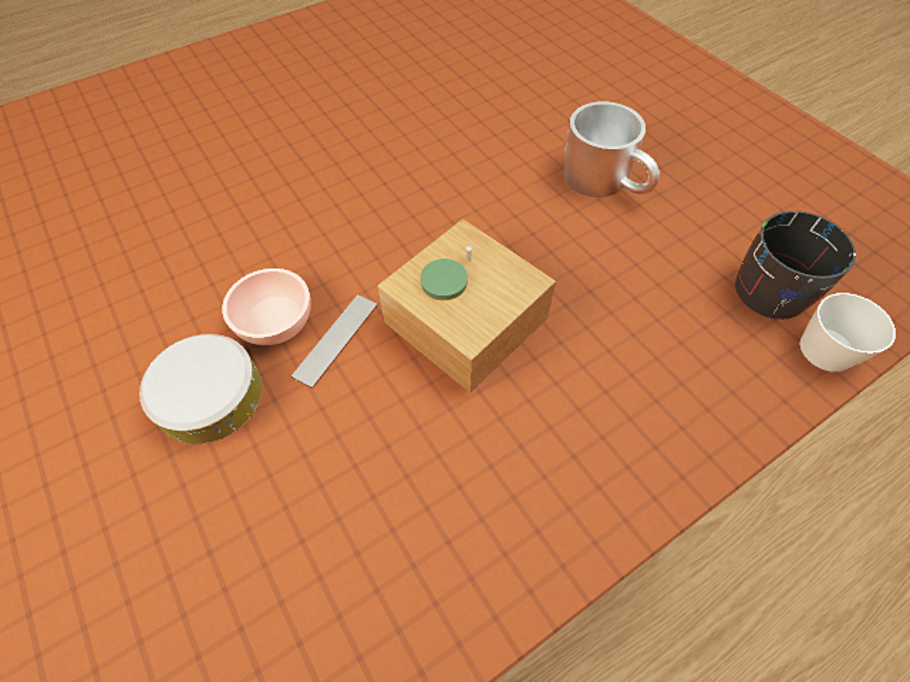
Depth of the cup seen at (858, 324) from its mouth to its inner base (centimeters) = 4.0
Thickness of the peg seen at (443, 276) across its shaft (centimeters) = 3.8
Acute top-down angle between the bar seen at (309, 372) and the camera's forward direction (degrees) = 30
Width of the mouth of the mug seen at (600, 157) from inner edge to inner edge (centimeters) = 6.5
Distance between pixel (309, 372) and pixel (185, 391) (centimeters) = 9.4
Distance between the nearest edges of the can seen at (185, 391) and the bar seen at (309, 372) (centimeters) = 2.4
